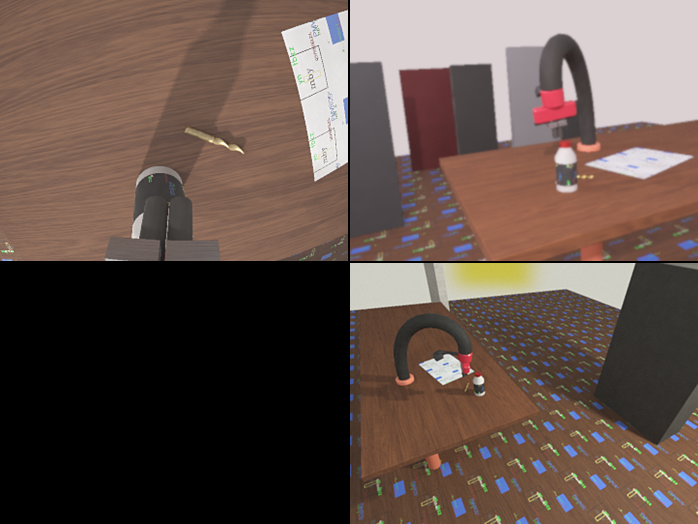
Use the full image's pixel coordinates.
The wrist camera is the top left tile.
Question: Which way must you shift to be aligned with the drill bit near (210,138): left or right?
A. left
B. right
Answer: B. right

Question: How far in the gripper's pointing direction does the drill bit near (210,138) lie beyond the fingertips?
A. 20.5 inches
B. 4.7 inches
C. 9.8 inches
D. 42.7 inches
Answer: B. 4.7 inches

